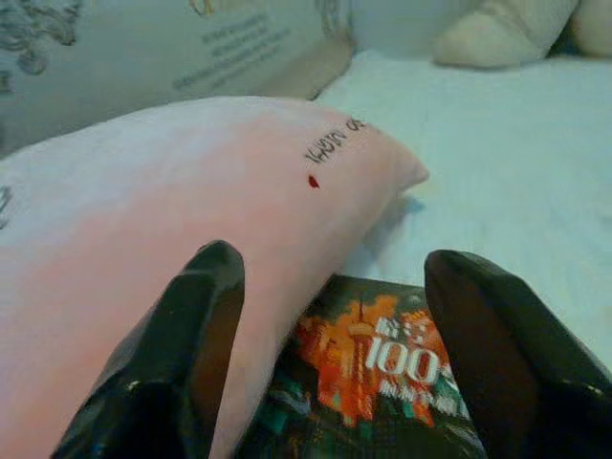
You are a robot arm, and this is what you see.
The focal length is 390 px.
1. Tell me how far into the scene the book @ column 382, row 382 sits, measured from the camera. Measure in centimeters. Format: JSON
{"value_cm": 21.0}
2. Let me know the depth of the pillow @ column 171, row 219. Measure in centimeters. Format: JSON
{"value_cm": 20.4}
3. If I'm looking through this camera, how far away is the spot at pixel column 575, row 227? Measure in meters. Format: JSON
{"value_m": 0.344}
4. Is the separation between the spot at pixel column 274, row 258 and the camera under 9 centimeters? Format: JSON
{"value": false}
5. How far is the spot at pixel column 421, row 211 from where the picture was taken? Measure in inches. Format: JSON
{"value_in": 15.2}
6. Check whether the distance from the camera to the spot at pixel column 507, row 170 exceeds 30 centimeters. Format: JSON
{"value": true}
